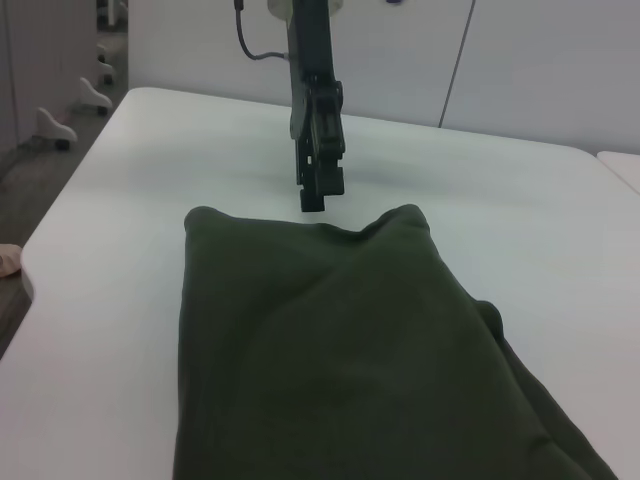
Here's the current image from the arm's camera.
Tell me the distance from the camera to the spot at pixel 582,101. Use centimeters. 81.7
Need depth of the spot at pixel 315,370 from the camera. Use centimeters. 33.9
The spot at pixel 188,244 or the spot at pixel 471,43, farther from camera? spot at pixel 471,43
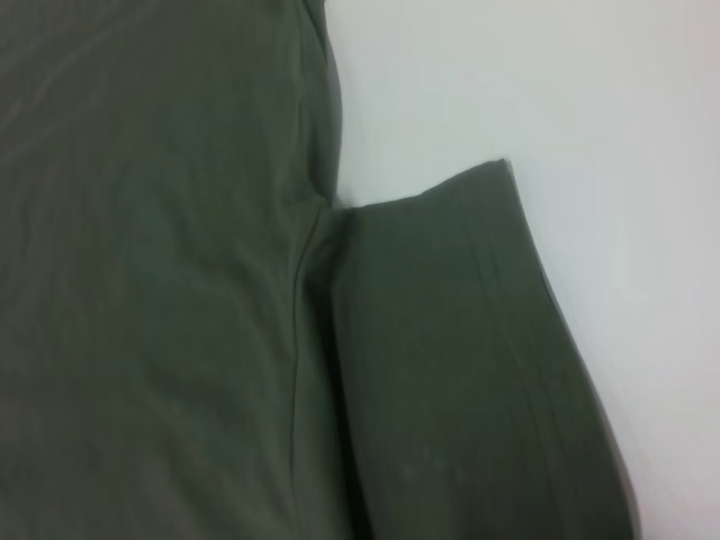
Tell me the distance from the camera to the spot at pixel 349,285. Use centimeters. 25.8
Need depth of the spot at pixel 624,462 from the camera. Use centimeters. 19.4
